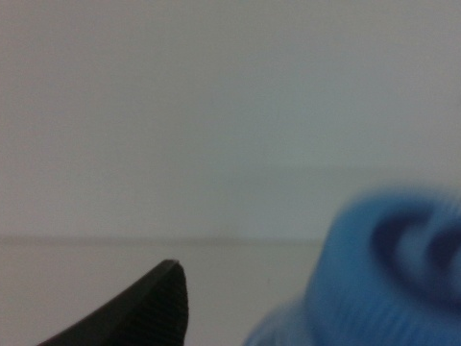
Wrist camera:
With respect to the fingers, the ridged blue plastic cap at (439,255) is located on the right.
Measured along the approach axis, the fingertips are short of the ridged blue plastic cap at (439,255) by 15.0 cm.
